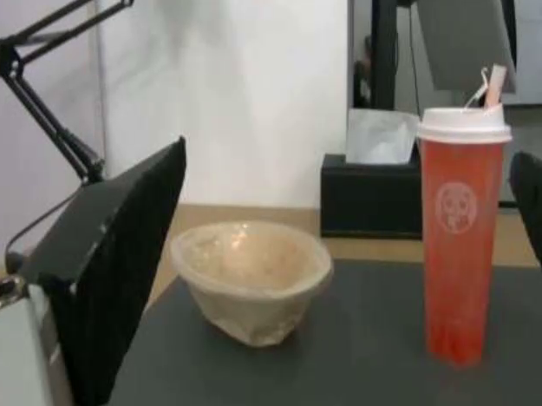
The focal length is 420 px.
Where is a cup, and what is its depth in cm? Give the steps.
Pixel: (461, 236)
Edge pixels: (421, 217), (496, 215)
Size in the image = √((496 − 421)² + (217 − 215)²) = 75 px
Physical size ≈ 7.0 cm
Depth = focal length × physical size / size in the image = 420 × 7.0 / 75 = 39.2 cm
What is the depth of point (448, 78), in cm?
199.4
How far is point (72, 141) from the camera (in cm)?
75.0
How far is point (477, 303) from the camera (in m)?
0.41
